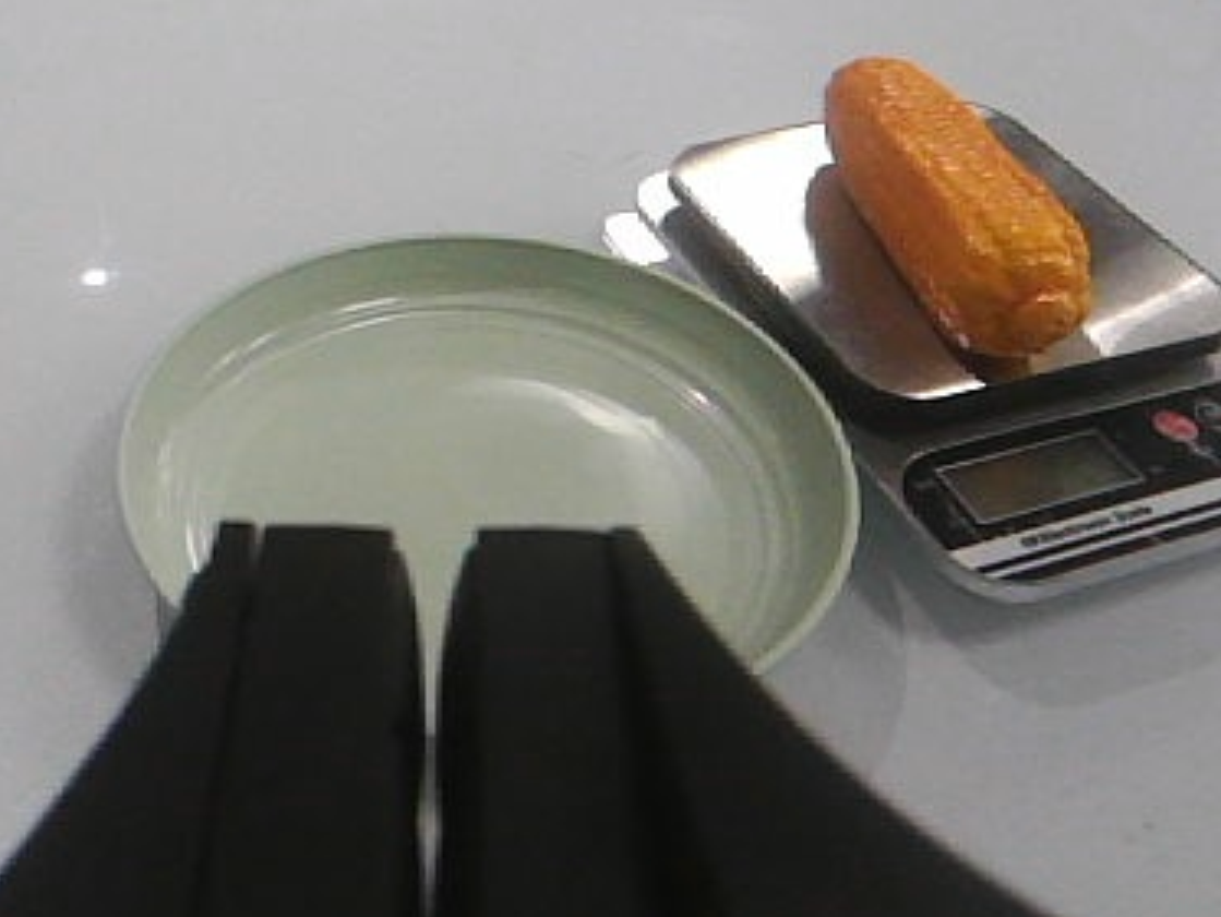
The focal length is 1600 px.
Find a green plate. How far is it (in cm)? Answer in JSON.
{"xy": [446, 384], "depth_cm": 48.7}
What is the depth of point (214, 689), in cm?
9.3
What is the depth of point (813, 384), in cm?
46.5
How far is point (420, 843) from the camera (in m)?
0.09
